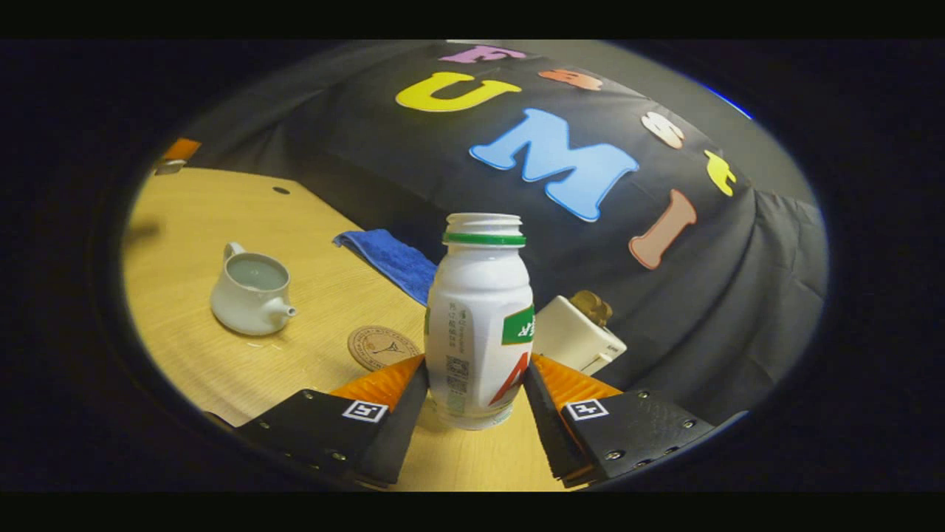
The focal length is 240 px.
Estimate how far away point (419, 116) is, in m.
0.441
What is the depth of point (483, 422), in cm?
12.8
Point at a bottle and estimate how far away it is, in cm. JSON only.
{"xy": [480, 305], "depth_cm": 10.1}
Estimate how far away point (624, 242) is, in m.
0.474
